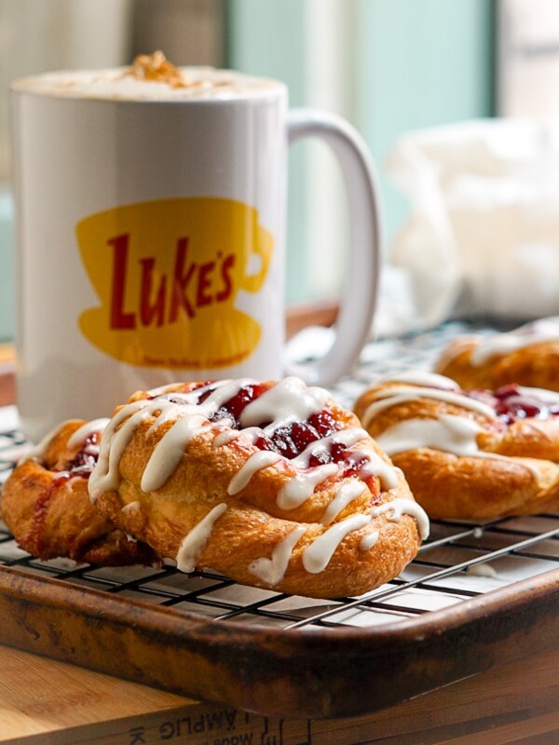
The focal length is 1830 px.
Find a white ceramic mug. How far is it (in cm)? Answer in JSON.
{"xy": [166, 236], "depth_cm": 55.0}
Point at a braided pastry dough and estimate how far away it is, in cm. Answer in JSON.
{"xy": [257, 487], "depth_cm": 44.9}
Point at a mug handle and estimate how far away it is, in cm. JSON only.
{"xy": [359, 241], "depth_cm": 64.6}
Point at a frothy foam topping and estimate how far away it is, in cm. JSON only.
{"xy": [148, 82], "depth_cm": 55.6}
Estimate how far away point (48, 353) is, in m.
0.567
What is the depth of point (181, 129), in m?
0.545
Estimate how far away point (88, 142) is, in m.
0.546
